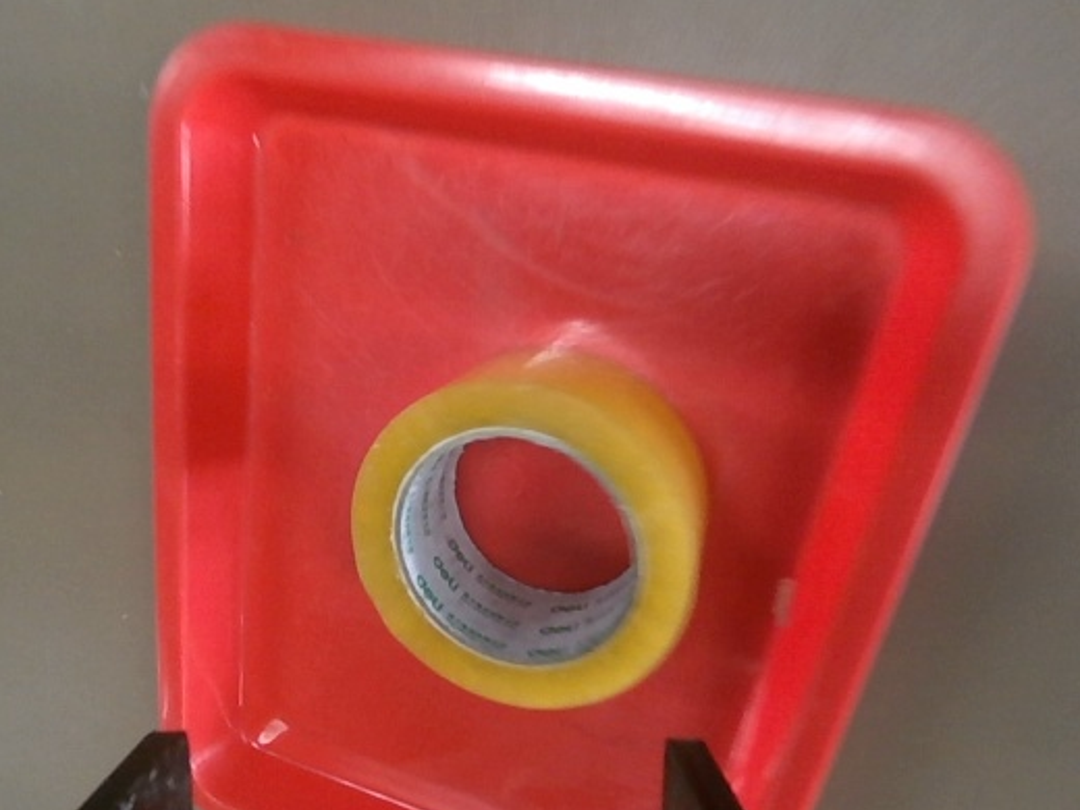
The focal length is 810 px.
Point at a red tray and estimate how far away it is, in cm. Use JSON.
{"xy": [802, 264], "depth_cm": 24.3}
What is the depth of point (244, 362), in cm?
31.7
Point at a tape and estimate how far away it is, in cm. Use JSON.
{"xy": [516, 642], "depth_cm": 27.6}
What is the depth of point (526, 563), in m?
0.309
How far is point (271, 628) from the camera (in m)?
0.362
